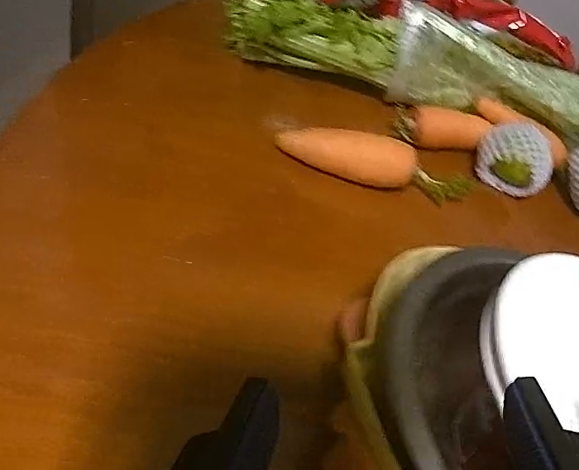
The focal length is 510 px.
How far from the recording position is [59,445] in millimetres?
175

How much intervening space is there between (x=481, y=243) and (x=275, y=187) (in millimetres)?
136

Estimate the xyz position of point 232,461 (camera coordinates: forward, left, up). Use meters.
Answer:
(0.088, 0.012, -0.042)

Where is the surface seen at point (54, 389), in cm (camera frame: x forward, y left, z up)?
(19.1, 10.2, -6.2)

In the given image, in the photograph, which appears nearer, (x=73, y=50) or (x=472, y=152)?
(x=472, y=152)

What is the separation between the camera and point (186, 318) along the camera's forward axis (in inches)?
9.03

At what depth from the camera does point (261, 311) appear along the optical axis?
24.0 cm

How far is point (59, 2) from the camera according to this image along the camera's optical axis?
0.672 metres

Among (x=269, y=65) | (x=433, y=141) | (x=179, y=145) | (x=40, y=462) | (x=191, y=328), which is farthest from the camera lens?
(x=269, y=65)

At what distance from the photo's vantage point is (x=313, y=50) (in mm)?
376

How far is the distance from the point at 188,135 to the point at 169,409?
18.6cm

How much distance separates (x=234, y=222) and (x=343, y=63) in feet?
0.579

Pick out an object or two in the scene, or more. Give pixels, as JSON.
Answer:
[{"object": "yellow bowl", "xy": [361, 392]}, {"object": "steel-rimmed dark bowl", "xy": [426, 341]}]

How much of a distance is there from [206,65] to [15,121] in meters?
0.160

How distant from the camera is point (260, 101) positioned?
371 millimetres

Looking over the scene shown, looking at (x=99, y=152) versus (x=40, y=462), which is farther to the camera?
(x=99, y=152)

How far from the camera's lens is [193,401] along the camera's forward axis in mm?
201

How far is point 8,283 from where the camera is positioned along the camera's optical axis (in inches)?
8.67
